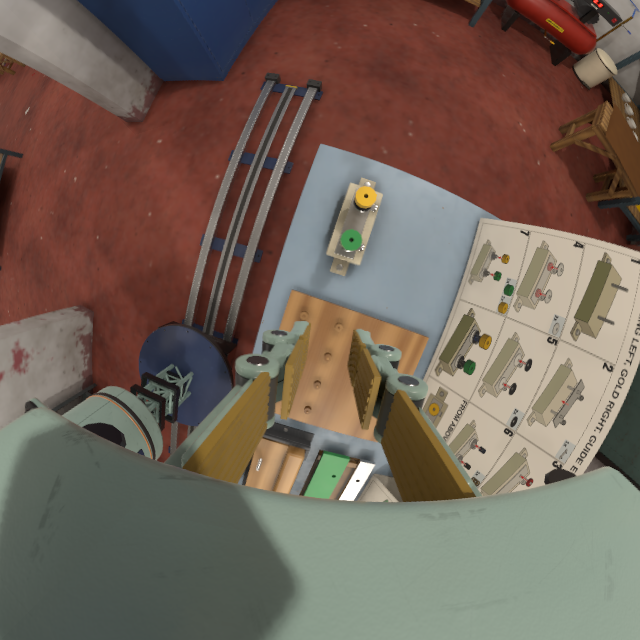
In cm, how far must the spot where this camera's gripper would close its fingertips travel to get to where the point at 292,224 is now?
26.3

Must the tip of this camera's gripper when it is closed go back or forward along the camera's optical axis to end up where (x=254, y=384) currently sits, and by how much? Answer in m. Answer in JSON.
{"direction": "back", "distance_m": 0.094}

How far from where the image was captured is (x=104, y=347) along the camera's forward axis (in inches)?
53.39

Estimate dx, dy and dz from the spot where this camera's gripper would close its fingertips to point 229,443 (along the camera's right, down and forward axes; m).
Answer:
(-0.035, 0.013, -0.122)

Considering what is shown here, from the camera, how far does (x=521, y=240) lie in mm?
313

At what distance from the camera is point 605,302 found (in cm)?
20.1

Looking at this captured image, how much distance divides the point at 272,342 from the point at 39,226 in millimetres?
2433

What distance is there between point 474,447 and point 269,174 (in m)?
1.290

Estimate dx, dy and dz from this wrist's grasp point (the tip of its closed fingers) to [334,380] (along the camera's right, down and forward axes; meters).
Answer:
(0.016, 0.072, 0.234)

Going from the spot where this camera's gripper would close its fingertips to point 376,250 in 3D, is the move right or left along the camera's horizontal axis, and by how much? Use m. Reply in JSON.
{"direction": "right", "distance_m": 0.078}

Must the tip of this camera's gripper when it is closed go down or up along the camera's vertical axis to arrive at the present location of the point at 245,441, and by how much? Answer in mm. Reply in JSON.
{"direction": "down", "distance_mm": 20}

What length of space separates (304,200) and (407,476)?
38.6 cm

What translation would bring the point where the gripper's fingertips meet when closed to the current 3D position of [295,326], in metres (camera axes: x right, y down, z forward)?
(-0.025, -0.021, 0.004)

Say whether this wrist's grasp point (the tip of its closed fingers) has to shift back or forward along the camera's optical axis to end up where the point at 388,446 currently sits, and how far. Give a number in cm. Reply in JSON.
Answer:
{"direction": "back", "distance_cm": 8.6}

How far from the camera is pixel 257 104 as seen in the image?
1.040 meters

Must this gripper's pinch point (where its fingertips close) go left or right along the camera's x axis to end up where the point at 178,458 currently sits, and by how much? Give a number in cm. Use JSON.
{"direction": "left", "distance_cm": 4.8}

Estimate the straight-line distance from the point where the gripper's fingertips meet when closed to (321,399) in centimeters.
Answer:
26.4

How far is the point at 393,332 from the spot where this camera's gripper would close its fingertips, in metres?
0.242

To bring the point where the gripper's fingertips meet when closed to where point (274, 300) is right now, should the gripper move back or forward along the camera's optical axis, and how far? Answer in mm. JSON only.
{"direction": "forward", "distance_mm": 219}

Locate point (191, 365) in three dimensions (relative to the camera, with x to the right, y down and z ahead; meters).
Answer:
(-0.550, 0.195, 1.076)
